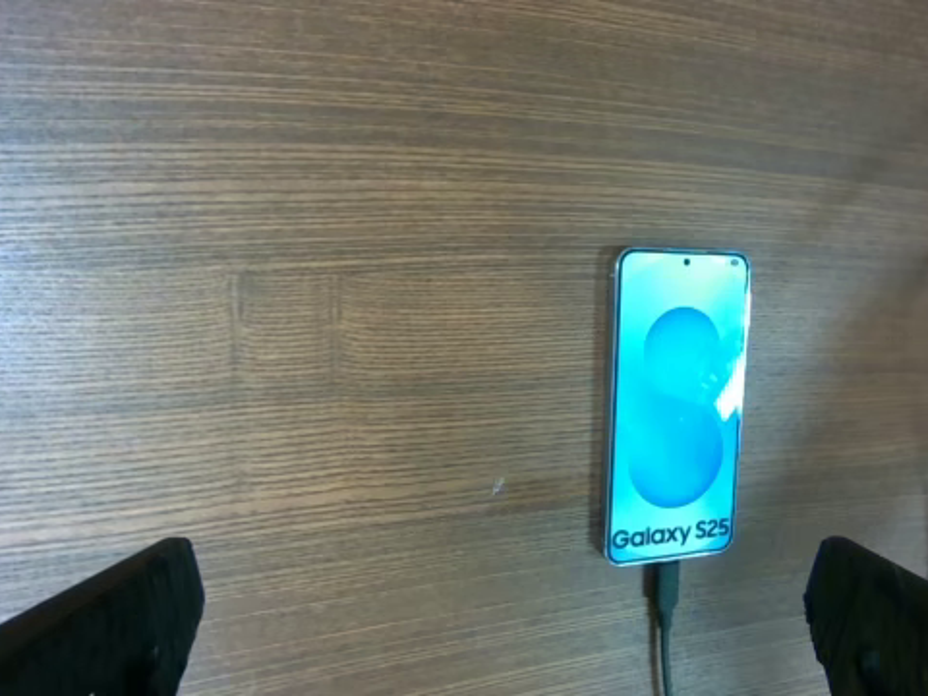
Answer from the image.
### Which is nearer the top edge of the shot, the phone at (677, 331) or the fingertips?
The phone at (677, 331).

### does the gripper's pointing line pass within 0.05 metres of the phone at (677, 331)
No.

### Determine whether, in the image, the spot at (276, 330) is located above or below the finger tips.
Above.

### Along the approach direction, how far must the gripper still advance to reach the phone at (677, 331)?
193 millimetres.

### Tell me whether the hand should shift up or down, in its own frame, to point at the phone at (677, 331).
Down.

